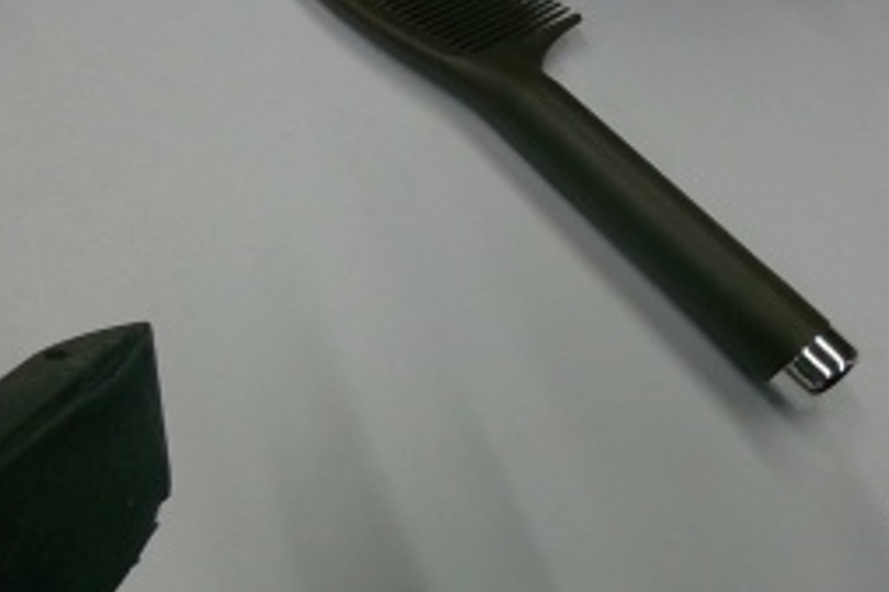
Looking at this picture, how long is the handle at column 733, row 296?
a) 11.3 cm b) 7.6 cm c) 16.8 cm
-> a
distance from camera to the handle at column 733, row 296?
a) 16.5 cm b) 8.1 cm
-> a
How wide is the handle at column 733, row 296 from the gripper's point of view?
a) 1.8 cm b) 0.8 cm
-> a
